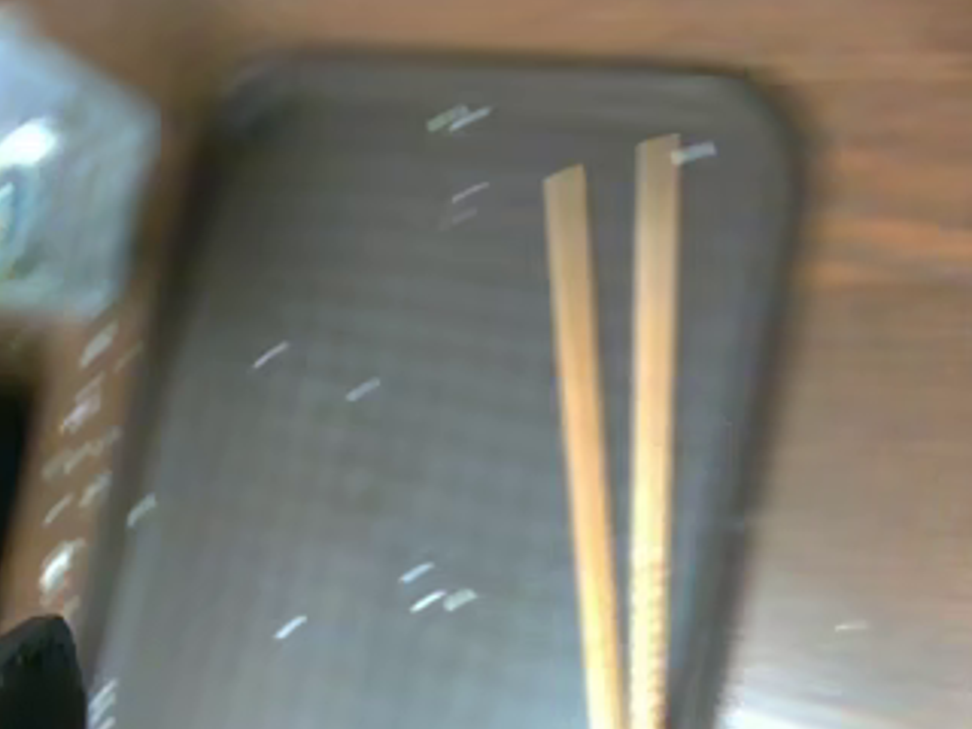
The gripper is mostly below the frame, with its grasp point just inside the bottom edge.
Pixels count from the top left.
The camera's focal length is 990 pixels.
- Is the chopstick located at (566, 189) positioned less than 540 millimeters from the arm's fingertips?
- Yep
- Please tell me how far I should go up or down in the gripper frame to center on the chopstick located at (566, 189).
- Down: 45 millimeters
